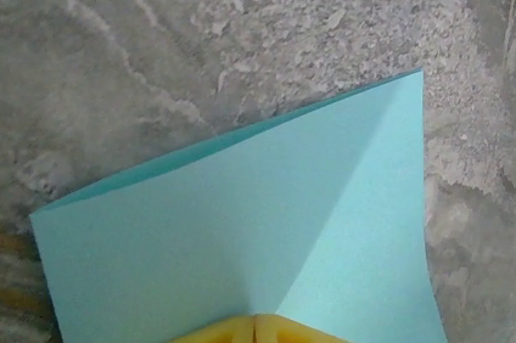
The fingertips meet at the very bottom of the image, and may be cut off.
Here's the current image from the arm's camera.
- Looking at the wrist feed, should the fingers be moved up or down to point at the paper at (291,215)?
- Up
- Compute the depth of the paper in camera coordinates.
- 10 cm
